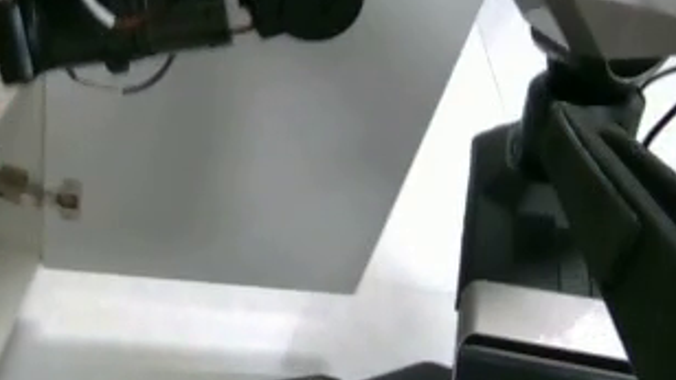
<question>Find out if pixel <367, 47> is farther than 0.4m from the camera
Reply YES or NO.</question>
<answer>YES</answer>
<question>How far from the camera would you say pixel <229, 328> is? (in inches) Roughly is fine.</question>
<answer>about 37in</answer>
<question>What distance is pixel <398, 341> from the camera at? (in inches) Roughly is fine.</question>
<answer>about 40in</answer>
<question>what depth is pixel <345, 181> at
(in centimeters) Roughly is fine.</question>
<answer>about 80cm</answer>
